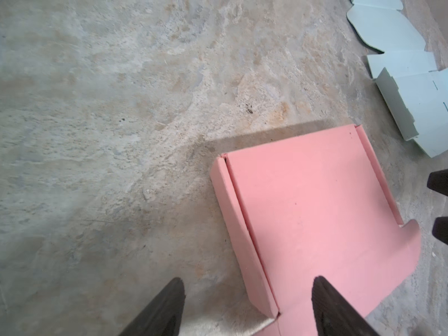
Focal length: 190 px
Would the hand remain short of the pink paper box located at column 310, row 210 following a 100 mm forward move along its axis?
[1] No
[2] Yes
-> 1
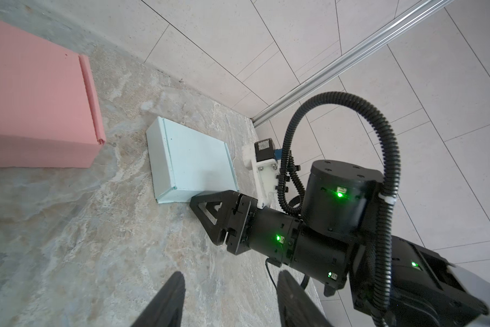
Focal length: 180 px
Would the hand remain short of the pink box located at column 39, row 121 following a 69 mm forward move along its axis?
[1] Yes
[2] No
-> 1
